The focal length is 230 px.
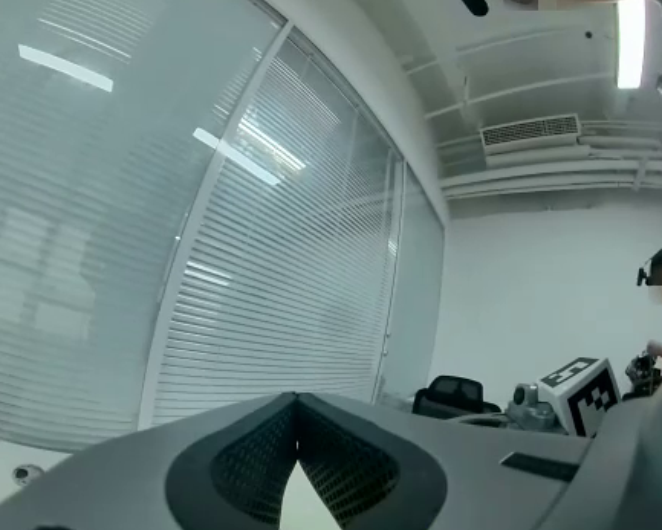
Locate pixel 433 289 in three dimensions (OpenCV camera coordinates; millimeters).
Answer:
(841, 190, 1847)

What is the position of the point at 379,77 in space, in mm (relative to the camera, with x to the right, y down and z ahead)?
(357, -1229, 1311)

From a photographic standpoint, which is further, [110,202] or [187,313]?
[187,313]

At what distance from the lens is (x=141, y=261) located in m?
0.39

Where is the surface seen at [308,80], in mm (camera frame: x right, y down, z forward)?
(-68, -763, 818)

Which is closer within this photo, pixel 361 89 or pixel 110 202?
pixel 110 202

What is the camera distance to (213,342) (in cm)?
50.4

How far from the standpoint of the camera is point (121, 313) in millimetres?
345

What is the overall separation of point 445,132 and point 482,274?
148.1 cm

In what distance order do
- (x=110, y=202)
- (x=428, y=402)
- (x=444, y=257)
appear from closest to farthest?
(x=110, y=202), (x=428, y=402), (x=444, y=257)

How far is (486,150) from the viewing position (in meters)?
1.74

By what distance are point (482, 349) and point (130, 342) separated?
2277mm

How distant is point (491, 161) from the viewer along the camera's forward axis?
6.011 feet

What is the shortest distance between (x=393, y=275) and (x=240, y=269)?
2.951 feet

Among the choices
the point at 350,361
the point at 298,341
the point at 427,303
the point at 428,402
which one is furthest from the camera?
the point at 427,303

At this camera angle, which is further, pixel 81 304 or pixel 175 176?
pixel 175 176

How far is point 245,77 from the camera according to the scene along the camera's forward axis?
0.59m

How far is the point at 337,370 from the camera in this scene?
2.884ft

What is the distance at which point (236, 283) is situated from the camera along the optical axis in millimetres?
565

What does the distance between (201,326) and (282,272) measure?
28.6 centimetres

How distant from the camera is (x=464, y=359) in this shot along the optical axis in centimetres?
178.9

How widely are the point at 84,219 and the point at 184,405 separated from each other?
1.571ft

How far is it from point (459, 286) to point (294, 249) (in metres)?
1.85
